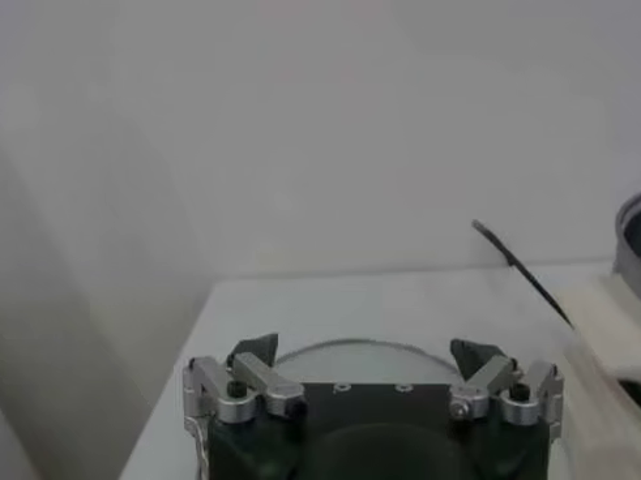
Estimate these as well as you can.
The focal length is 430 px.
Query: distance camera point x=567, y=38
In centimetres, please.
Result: 49 cm
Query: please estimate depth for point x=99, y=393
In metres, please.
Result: 0.76 m
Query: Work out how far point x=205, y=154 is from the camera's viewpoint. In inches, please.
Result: 23 in
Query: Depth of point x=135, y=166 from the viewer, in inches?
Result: 23 in
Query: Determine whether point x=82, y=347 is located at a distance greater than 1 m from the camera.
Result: no
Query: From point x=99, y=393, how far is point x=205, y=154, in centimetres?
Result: 48 cm
